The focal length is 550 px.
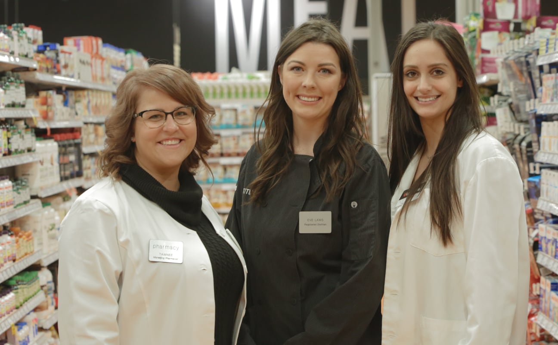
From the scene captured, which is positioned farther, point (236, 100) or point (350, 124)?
point (236, 100)

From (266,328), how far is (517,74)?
9.12 ft

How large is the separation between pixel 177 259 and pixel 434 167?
982mm

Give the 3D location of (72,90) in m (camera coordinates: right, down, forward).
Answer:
(-2.02, -0.80, 5.36)

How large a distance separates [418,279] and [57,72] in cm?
391

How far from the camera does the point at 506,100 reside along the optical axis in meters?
4.37

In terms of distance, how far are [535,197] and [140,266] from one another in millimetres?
2992

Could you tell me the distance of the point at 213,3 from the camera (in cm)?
1004

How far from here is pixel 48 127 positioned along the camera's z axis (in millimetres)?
4500

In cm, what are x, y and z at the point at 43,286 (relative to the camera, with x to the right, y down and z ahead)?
(-185, 90, 431)

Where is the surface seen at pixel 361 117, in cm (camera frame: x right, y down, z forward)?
(34, -22, 225)

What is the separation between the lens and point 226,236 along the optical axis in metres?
2.12

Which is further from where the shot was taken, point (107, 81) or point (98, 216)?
point (107, 81)

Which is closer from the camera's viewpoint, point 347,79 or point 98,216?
point 98,216

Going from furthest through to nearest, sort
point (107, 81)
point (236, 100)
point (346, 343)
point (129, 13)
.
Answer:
point (129, 13) > point (236, 100) > point (107, 81) > point (346, 343)

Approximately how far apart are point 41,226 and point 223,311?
275 cm

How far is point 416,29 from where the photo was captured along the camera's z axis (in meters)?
2.11

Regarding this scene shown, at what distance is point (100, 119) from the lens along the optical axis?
5.71 m

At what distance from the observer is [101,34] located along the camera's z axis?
32.5ft

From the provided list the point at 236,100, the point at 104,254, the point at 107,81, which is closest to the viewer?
the point at 104,254

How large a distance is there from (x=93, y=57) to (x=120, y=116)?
411 centimetres

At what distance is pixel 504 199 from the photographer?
5.81 ft

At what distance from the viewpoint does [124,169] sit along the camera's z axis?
1933 millimetres
